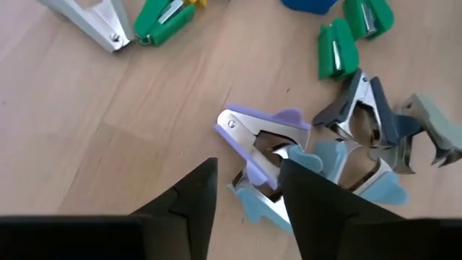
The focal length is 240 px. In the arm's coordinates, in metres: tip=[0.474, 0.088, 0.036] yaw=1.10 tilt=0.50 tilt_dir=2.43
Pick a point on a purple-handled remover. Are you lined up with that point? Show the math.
Purple-handled remover: at (245, 123)
Spot straight below the gripper: (244, 168)
Gap right in the picture ≈ 0.002 m
Gap up in the picture ≈ 0.026 m
Picture right, in the arm's axes = (cos(yaw), sin(yaw)) = (cos(1.10), sin(1.10)) = (0.454, 0.891)
Picture up, in the arm's axes = (-sin(yaw), cos(yaw)) = (-0.891, 0.454)
Move = gap right * picture right + gap up * picture up = 0.002 * (0.454, 0.891) + 0.026 * (-0.891, 0.454) = (-0.022, 0.014) m
Goal = tip + move = (0.474, 0.088) + (-0.022, 0.014) = (0.452, 0.102) m
Distance to move = sqrt((-0.022)^2 + 0.014^2) = 0.026 m
Lined up (within 0.02 m)? 0.026 >= 0.02, so no
